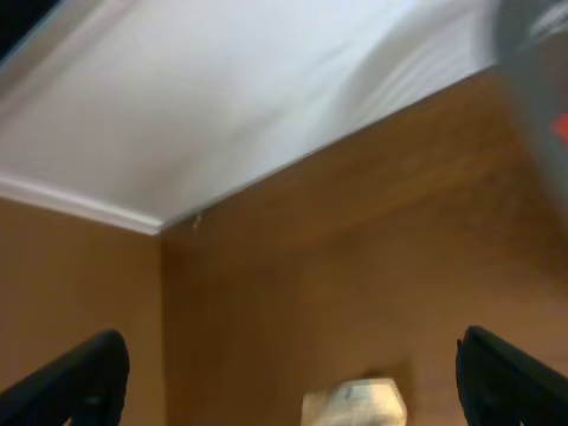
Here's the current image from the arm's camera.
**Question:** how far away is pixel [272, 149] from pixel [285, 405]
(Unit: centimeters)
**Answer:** 39.3 centimeters

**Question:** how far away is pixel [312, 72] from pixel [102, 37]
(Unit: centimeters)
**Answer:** 23.8 centimeters

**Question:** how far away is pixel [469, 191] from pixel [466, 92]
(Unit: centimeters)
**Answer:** 14.9 centimeters

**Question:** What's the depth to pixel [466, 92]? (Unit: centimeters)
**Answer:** 53.7 centimeters

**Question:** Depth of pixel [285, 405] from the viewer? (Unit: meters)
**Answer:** 0.569 meters

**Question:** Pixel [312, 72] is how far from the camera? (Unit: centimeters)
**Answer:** 48.7 centimeters

